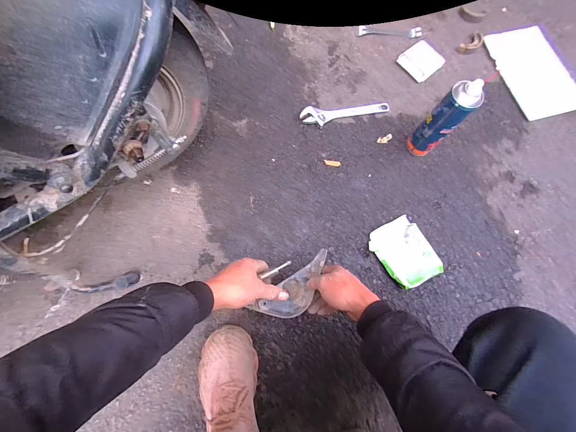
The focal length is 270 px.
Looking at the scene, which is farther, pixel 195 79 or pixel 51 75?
pixel 195 79

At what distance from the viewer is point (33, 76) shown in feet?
0.892

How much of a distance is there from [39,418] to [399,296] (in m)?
0.610

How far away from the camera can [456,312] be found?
1.998ft

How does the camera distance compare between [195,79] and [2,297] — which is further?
[2,297]

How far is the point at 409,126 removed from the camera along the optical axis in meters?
0.721

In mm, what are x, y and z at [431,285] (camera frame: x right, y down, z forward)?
(334, 162, 623)

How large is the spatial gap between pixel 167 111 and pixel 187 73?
9.4 centimetres

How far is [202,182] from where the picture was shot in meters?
0.663

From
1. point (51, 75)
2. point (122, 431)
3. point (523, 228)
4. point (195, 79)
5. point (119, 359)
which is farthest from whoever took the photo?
point (523, 228)

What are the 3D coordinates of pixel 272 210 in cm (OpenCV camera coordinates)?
(-3.9, -1.3, 65.4)

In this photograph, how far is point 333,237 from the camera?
643 mm

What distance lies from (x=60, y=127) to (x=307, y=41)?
696 mm

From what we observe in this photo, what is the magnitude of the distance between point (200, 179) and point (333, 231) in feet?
1.156

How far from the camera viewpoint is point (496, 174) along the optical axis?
70.1cm

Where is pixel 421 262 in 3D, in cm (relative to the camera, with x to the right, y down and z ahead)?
(30.7, 10.7, 61.3)

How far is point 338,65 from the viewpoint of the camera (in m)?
0.767

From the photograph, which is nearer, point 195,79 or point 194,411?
point 195,79

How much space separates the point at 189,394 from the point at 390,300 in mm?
472

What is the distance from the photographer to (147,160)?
479 mm

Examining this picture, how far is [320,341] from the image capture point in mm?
584

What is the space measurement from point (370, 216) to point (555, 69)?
67.2 cm

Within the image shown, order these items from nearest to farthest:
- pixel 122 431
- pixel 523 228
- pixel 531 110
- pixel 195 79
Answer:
pixel 195 79, pixel 122 431, pixel 523 228, pixel 531 110
